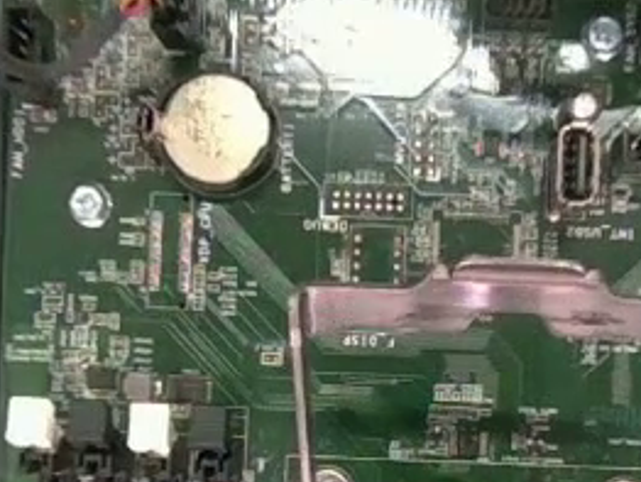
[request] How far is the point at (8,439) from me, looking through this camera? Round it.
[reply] About 17 cm.
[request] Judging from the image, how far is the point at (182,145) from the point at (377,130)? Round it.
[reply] About 4 cm.
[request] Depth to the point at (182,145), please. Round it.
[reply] About 19 cm.
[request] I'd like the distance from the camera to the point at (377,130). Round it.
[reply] About 19 cm.
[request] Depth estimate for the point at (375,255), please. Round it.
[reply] About 18 cm.
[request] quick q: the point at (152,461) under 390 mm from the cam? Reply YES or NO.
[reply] YES.
